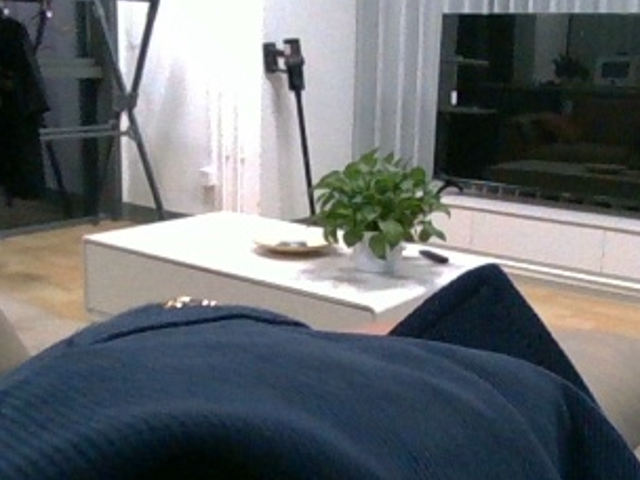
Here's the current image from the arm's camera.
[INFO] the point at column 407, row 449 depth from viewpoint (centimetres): 8.8
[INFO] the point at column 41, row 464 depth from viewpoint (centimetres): 7.3
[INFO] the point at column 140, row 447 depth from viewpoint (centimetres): 7.4
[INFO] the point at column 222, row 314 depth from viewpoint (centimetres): 12.0
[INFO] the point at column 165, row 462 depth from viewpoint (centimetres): 7.5
